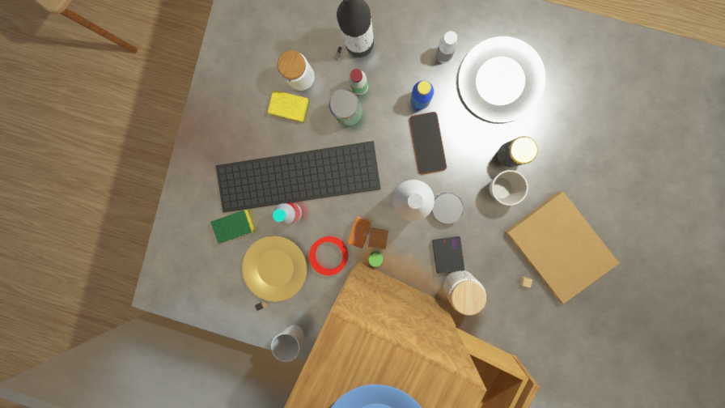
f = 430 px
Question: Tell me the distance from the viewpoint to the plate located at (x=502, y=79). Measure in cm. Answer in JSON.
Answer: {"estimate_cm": 112.2}

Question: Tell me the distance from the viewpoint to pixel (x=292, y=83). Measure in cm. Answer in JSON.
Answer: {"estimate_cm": 108.6}

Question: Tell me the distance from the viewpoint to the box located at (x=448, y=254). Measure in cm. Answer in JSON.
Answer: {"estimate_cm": 112.0}

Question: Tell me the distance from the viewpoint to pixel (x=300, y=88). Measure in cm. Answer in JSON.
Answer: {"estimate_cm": 113.6}

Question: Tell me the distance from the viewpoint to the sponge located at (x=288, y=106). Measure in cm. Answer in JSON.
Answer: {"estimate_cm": 114.0}

